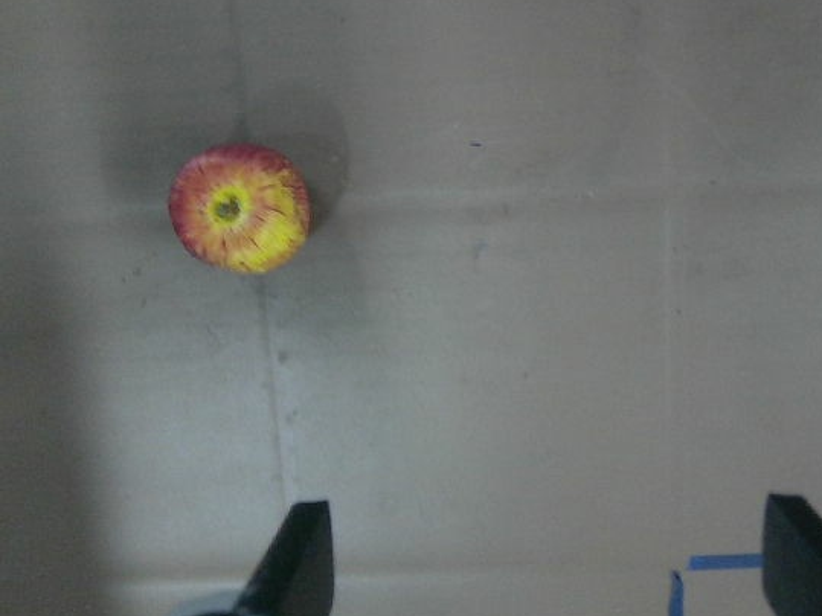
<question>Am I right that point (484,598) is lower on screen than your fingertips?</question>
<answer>yes</answer>
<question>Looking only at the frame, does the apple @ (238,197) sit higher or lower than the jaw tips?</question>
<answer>higher</answer>
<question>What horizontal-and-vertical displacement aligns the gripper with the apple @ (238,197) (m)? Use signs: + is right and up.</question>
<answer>(-0.141, 0.069)</answer>
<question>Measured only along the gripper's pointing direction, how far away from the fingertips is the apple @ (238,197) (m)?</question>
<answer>0.203</answer>
